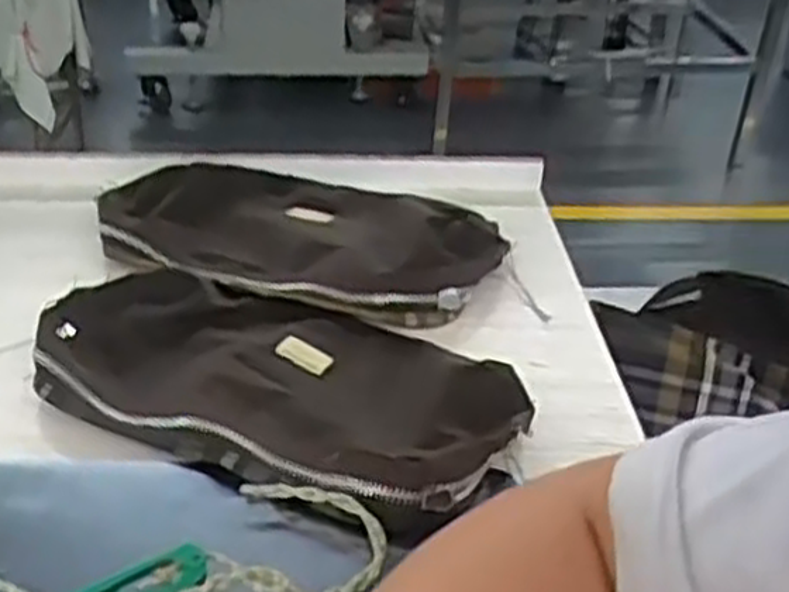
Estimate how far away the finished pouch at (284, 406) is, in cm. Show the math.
Endpoints: (41, 312), (503, 451)
Physical span ≈ 24.7 cm
Span in pixels = sqrt((503 - 41)^2 + (451 - 312)^2) = 482 px
Focal length ≈ 1040 px
Distance = focal length * physical span / span in pixels = 1040 * 24.7 / 482 = 53.3 cm
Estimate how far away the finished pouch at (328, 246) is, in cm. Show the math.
Endpoints: (98, 199), (487, 275)
Physical span ≈ 25.6 cm
Span in pixels = sqrt((487 - 98)^2 + (275 - 199)^2) = 396 px
Distance = focal length * physical span / span in pixels = 1040 * 25.6 / 396 = 67.2 cm
